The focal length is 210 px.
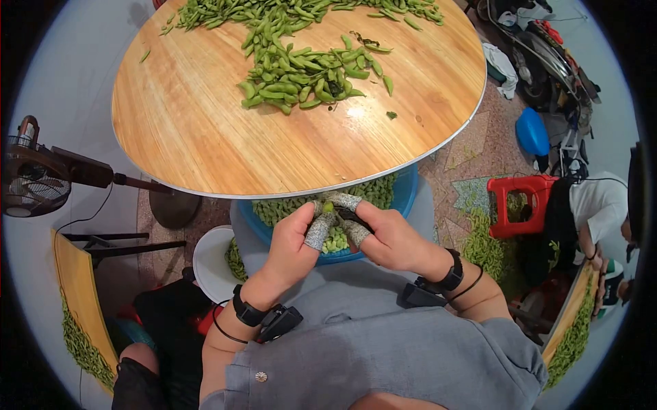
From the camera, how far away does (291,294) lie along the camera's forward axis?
1.206 feet

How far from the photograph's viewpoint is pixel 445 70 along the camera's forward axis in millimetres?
328

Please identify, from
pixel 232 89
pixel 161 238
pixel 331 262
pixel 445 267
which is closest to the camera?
pixel 445 267

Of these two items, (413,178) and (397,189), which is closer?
(413,178)

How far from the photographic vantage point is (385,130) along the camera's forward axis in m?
0.306

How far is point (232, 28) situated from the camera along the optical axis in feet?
1.055

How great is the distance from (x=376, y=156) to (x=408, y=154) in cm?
5.5

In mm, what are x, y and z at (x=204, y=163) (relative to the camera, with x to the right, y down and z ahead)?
(-193, -52, 292)

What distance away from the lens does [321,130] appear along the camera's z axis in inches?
11.94

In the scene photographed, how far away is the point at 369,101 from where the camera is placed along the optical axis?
311mm

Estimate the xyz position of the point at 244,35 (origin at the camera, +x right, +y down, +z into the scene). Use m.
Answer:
(-0.170, -0.339, 0.320)

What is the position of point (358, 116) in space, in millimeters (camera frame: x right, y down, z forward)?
(51, -125, 308)

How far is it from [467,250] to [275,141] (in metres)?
1.262

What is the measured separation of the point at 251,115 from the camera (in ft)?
0.993

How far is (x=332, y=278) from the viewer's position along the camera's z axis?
36.6cm

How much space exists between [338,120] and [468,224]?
117.5cm

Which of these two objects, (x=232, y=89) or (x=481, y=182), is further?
(x=481, y=182)

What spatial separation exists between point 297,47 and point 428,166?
39.90 inches

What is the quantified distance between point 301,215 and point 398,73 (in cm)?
30.6

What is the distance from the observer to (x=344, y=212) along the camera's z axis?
0.258 m

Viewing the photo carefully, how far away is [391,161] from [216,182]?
0.880 ft

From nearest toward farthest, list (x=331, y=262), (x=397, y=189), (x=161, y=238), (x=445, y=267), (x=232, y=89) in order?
1. (x=445, y=267)
2. (x=232, y=89)
3. (x=331, y=262)
4. (x=397, y=189)
5. (x=161, y=238)

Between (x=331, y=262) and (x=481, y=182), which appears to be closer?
(x=331, y=262)
